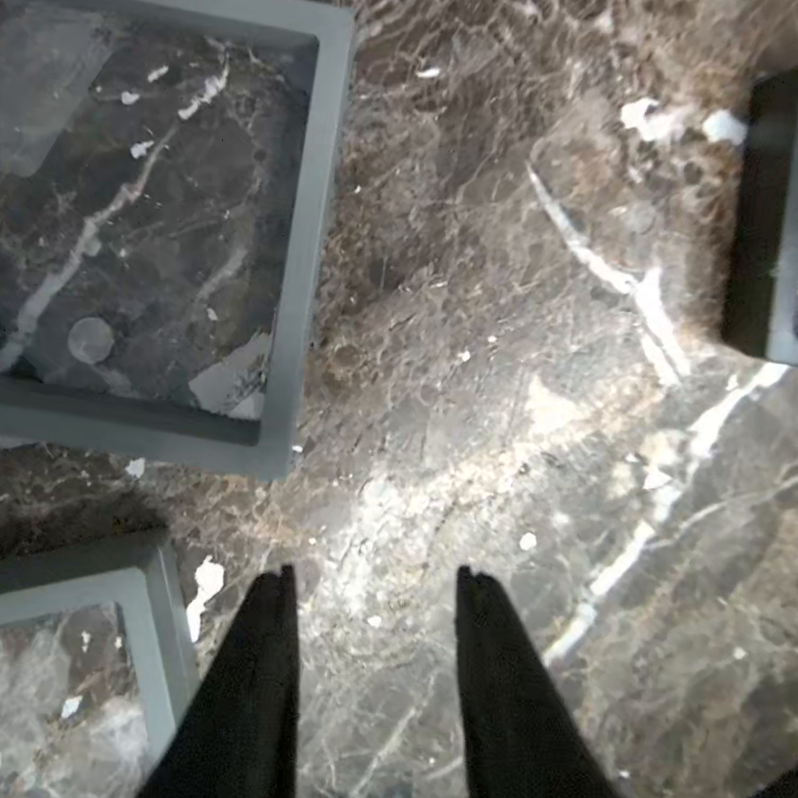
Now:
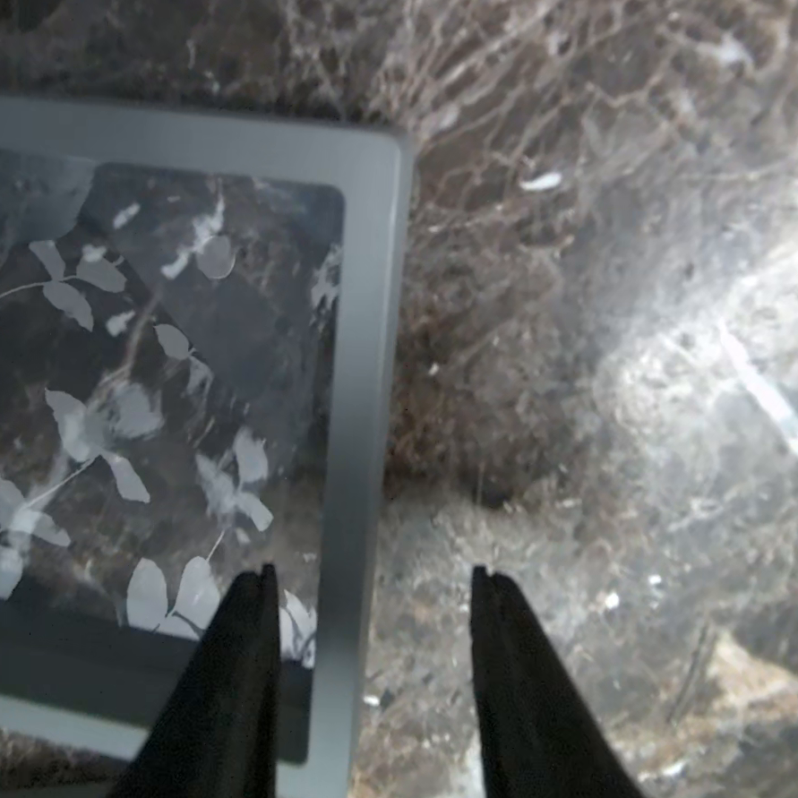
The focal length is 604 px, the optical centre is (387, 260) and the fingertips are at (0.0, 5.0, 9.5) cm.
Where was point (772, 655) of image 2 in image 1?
[563, 392]
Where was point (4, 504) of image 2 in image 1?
[21, 291]
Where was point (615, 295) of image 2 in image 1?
[470, 145]
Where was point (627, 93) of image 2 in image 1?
[477, 26]
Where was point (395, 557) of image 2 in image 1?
[323, 327]
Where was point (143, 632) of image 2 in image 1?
[123, 398]
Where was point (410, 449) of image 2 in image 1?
[339, 245]
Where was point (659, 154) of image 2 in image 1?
[494, 62]
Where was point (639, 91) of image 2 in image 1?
[483, 25]
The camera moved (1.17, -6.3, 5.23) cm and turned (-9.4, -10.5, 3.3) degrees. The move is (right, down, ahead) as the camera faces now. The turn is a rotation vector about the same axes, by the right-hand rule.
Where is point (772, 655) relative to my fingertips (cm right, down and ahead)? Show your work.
Match in image 1: (563, 392)
Lens distortion: small
Corrected for the turn = (563, 392) rotated by (9.4, 10.5, -3.3) degrees = (691, 283)
Parallax in y = 283 - 655 = -372 px
Pixels from centre = 283 - 260 = 23 px
Depth = (focal length · move down - pixels from centre · move ahead) / parallax = (604 · (-6.3) - 23 · 5.23) / (-372) = (-3805.2 - 120.29) / (-372) = -3925.49 / (-372) = 10.6 cm
Right of the camera ≈ 6.8 cm
Down from the camera ≈ 6.5 cm
Offset = (right, down, depth) - fingertips = (6.8, 6.5, 10.6) - (0.0, 5.0, 9.5) = (6.8, 1.5, 1.1) cm
Between the fingers? no
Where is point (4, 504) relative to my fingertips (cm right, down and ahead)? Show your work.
Match in image 1: (21, 291)
Lens distortion: small
Corrected for the turn = (21, 291) rotated by (9.4, 10.5, -3.3) degrees = (157, 209)
Parallax in y = 209 - 504 = -295 px
Pixels from centre = 209 - 260 = -51 px
Depth = (focal length · move down - pixels from centre · move ahead) / parallax = (604 · (-6.3) - (-51) · 5.23) / (-295) = (-3805.2 - (-266.73)) / (-295) = -3538.47 / (-295) = 12.0 cm
Right of the camera ≈ -7.6 cm
Down from the camera ≈ 4.6 cm
Offset = (right, down, depth) - fingertips = (-7.6, 4.6, 12.0) - (0.0, 5.0, 9.5) = (-7.6, -0.4, 2.5) cm
Between the fingers? no
